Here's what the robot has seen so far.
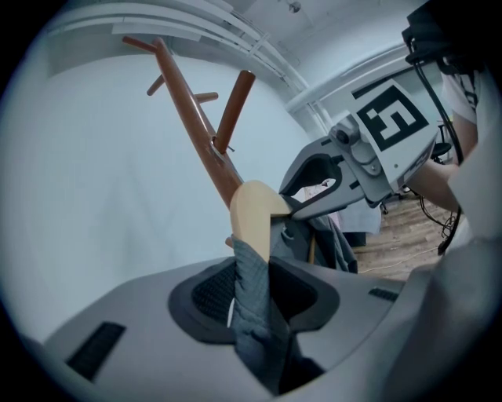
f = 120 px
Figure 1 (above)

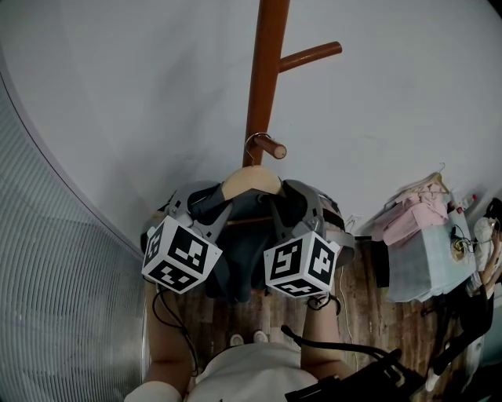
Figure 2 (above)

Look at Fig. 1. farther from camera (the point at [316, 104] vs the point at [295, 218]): the point at [316, 104]
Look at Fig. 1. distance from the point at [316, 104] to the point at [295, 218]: 218 centimetres
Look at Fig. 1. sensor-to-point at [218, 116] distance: 62 centimetres
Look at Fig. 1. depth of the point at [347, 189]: 12 centimetres
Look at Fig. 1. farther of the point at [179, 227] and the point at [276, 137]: the point at [276, 137]
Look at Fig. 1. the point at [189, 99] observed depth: 12 centimetres
